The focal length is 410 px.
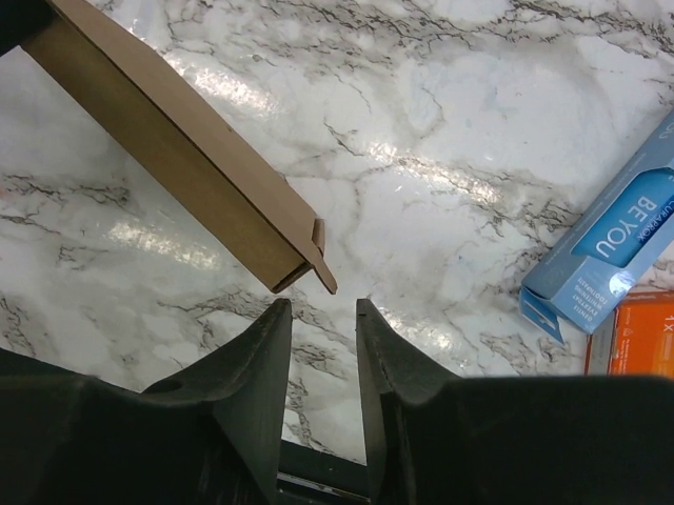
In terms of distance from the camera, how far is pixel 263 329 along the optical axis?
0.111m

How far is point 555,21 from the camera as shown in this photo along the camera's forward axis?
0.237 metres

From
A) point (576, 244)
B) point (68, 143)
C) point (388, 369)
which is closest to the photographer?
point (388, 369)

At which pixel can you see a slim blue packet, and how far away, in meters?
(606,247), 0.243 meters

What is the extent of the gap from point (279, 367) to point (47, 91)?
21.2cm

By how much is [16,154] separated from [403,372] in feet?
0.823

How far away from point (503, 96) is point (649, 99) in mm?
94

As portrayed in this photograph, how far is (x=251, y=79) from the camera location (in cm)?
22.8

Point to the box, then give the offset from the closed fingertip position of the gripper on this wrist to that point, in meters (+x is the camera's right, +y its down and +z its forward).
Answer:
(179, 147), offset (-0.053, -0.059, 0.002)

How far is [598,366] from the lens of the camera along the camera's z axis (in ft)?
0.877

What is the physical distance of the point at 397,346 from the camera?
0.098 meters

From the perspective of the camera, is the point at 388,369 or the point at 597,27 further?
the point at 597,27

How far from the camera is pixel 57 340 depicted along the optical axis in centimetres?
24.7

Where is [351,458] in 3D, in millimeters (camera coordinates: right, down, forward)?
(8, 139, 280)

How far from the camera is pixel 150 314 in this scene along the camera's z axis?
24.8cm

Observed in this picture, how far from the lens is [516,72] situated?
0.241 meters

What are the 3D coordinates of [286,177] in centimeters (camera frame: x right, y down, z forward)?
(-3.1, -4.5, 24.0)

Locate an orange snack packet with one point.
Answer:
[637, 337]

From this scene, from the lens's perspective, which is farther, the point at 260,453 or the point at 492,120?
the point at 492,120

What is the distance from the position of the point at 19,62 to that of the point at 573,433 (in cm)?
28.7
